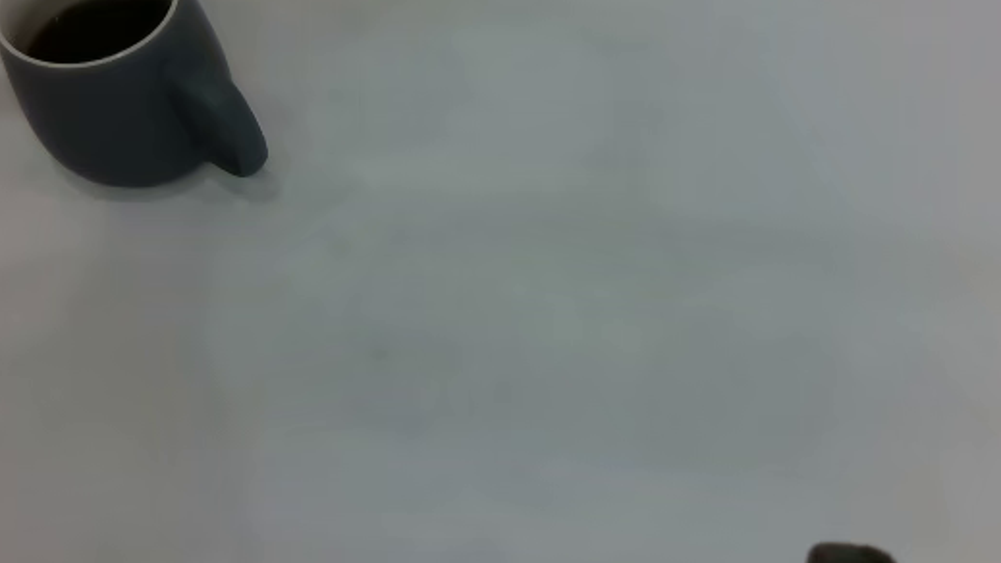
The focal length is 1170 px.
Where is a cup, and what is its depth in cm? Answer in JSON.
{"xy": [118, 72], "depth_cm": 50.6}
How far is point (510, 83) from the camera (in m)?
0.60
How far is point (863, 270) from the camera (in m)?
0.55
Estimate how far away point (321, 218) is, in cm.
56.1
